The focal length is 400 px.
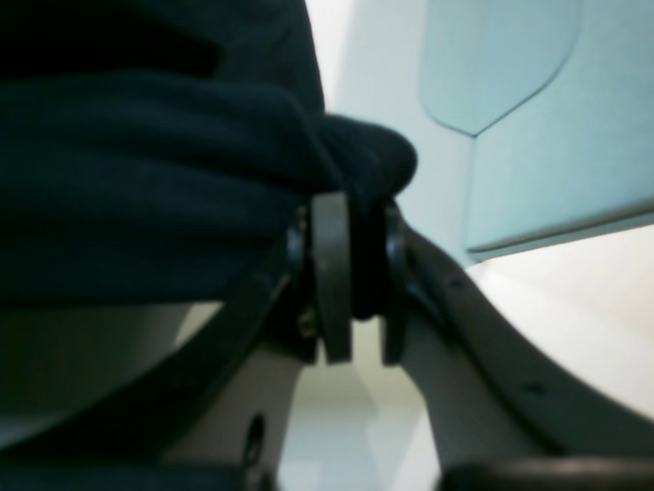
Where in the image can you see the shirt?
(110, 190)

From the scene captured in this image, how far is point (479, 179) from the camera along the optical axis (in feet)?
0.975

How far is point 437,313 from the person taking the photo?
7.5 centimetres

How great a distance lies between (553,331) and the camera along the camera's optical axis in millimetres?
334

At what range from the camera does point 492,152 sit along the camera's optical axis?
0.944 ft

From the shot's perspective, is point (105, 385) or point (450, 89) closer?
point (105, 385)

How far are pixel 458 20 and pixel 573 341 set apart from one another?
30.5 cm

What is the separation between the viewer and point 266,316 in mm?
76

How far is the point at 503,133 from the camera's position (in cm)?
28.1

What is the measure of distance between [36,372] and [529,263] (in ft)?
1.147

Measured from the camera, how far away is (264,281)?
86 mm

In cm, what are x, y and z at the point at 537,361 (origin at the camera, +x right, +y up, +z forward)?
(3.3, -1.8, 6.0)

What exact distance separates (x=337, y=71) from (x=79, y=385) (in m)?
0.262

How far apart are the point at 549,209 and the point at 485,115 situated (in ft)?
0.404

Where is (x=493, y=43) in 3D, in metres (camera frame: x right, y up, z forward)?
(0.139, 0.168, 0.323)

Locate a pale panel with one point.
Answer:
(624, 94)

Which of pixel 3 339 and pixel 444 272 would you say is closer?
pixel 444 272

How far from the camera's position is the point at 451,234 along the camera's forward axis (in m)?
0.313

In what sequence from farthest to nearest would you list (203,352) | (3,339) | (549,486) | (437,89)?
(437,89), (3,339), (203,352), (549,486)
